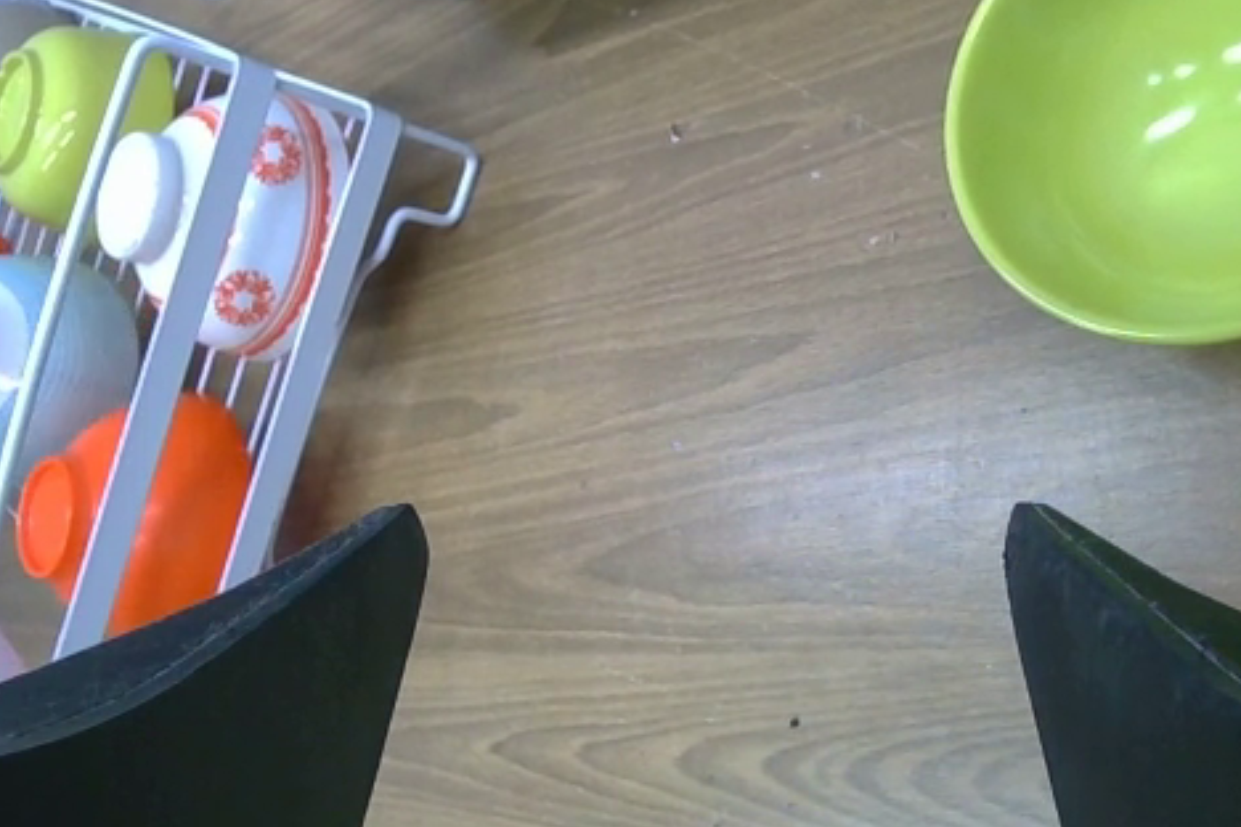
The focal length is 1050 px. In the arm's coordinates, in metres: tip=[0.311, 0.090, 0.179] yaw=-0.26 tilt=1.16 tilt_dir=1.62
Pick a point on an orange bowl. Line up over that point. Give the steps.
Orange bowl: at (200, 486)
Where the gripper would land: (1079, 554)
Offset right in the image: about -0.325 m
Offset up in the image: about 0.036 m
Image right, in the arm's axes = (cos(yaw), sin(yaw)) = (cos(-0.26), sin(-0.26)) = (0.966, -0.257)
Image up, in the arm's axes = (-sin(yaw), cos(yaw)) = (0.257, 0.966)
Move = offset right * image right + offset up * image up = -0.325 * (0.966, -0.257) + 0.036 * (0.257, 0.966) = (-0.305, 0.118) m
New position = tip + move = (0.311, 0.090) + (-0.305, 0.118) = (0.006, 0.208) m
Length of the move = sqrt((-0.305)^2 + 0.118^2) = 0.327 m
Lined up before moving (within 0.02 m)? 0.327 >= 0.02, so no
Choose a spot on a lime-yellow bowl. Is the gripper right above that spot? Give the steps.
Lime-yellow bowl: at (1226, 80)
Where the gripper would land: (1079, 554)
Offset right in the image: about 0.053 m
Offset up in the image: about 0.110 m
Image right, in the arm's axes = (cos(yaw), sin(yaw)) = (cos(-0.26), sin(-0.26)) = (0.966, -0.257)
Image up, in the arm's axes = (-sin(yaw), cos(yaw)) = (0.257, 0.966)
Move = offset right * image right + offset up * image up = 0.053 * (0.966, -0.257) + 0.110 * (0.257, 0.966) = (0.079, 0.093) m
New position = tip + move = (0.311, 0.090) + (0.079, 0.093) = (0.390, 0.183) m
Length of the move = sqrt(0.079^2 + 0.093^2) = 0.122 m
Lined up (within 0.02 m)? 0.122 >= 0.02, so no
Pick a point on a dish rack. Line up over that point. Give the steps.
Dish rack: at (282, 428)
Where the gripper would land: (1079, 554)
Offset right in the image: about -0.293 m
Offset up in the image: about 0.058 m
Image right, in the arm's axes = (cos(yaw), sin(yaw)) = (cos(-0.26), sin(-0.26)) = (0.966, -0.257)
Image up, in the arm's axes = (-sin(yaw), cos(yaw)) = (0.257, 0.966)
Move = offset right * image right + offset up * image up = -0.293 * (0.966, -0.257) + 0.058 * (0.257, 0.966) = (-0.268, 0.131) m
New position = tip + move = (0.311, 0.090) + (-0.268, 0.131) = (0.043, 0.221) m
Length of the move = sqrt((-0.268)^2 + 0.131^2) = 0.298 m
Lined up before moving (within 0.02 m)? 0.298 >= 0.02, so no
